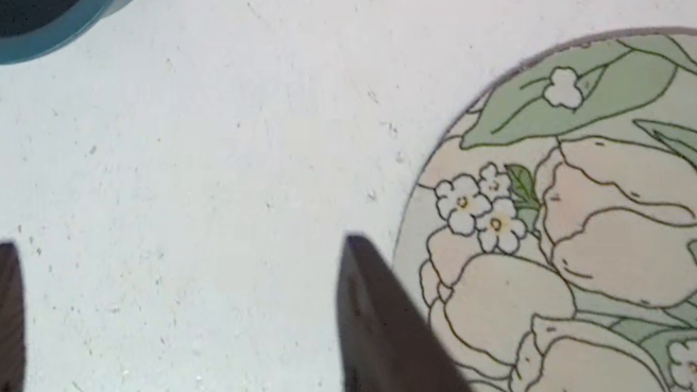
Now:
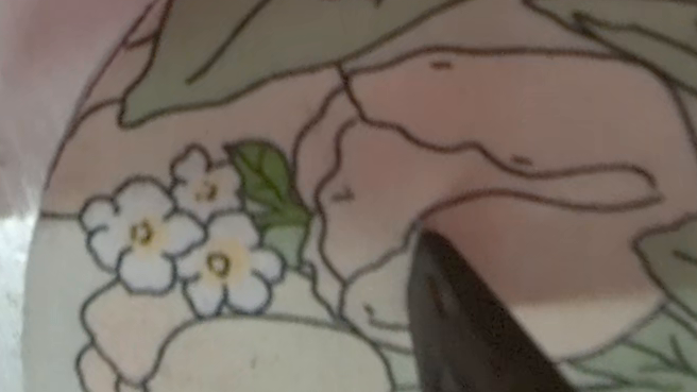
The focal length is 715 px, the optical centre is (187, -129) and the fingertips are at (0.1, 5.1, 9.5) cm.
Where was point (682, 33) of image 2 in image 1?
out of view
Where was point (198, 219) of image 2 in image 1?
[489, 199]
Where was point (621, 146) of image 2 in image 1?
[678, 195]
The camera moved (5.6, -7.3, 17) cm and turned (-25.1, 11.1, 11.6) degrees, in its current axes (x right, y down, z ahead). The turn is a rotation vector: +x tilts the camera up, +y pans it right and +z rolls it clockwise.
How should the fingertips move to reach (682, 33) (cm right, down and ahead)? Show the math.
In image 1: out of view, so can't triangulate
Depth by eye: about 8.4 cm
Right of the camera = (x - centre x) * depth / focal length = (682 - 187) * 8.4 / 715 = 5.8 cm
Down from the camera = (y - centre y) * depth / focal length = (33 - (-129)) * 8.4 / 715 = 1.9 cm
Offset = (right, down, depth) - fingertips = (5.8, 1.9, 8.4) - (0.1, 5.1, 9.5) = (5.7, -3.2, -1.1) cm
Would the fingertips close on that exact spot? no
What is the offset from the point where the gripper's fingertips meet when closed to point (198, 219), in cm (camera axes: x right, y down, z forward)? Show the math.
In image 1: (489, 199)
Lens distortion: small
Without the rotation = (489, 199) rotated by (25.1, -11.1, -11.6) degrees = (341, -186)
Disparity in y = -186 - 219 = -405 px
Pixels from centre = -186 - (-129) = -57 px
Depth = (focal length * move down - pixels from centre * move ahead) / disparity = (715 * (-7.3) - (-57) * 17) / (-405) = (-5219.5 - (-969)) / (-405) = -4250.5 / (-405) = 10.5 cm
Right of the camera: about 0.2 cm
Down from the camera: about 4.8 cm
Offset = (right, down, depth) - fingertips = (0.2, 4.8, 10.5) - (0.1, 5.1, 9.5) = (0.1, -0.3, 1.0) cm
Would the fingertips close on that exact spot? maybe
